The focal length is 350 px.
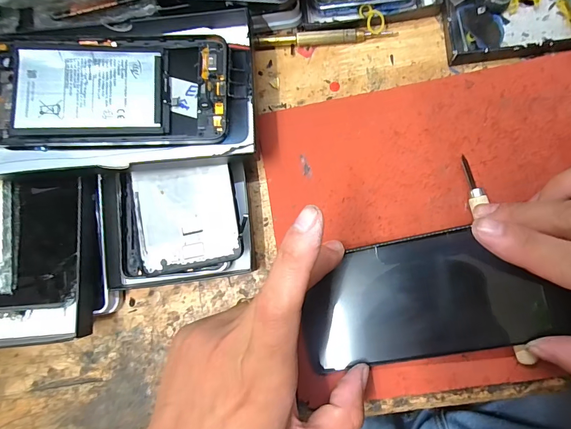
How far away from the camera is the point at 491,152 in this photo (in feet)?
0.726

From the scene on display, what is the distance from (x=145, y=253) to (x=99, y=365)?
0.089m

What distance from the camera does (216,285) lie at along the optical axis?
25.1 cm

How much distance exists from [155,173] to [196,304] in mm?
97

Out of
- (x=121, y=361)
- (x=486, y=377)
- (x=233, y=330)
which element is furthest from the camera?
(x=121, y=361)

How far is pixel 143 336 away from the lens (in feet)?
0.842

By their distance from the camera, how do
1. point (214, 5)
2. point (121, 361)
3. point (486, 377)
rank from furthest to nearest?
point (121, 361) > point (214, 5) > point (486, 377)

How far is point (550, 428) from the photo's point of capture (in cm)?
31.9

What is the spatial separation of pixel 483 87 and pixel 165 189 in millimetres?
231

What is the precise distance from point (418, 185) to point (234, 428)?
0.584 feet

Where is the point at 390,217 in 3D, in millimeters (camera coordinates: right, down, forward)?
(72, 2, 230)

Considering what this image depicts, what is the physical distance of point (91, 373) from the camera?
0.261m

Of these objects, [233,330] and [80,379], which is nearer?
[233,330]

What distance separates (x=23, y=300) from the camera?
25.1 centimetres

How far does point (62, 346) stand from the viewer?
10.51 inches

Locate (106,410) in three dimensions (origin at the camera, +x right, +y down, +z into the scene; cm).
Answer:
(-12.4, 13.7, 25.6)

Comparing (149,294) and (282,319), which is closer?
(282,319)

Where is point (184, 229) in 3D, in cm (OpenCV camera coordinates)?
(-6.8, 1.0, 24.4)

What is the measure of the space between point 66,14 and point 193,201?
0.155 metres

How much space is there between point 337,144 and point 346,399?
0.531 ft

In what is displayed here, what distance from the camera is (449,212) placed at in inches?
8.76

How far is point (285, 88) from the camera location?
0.852 feet

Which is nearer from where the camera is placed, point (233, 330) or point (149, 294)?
point (233, 330)
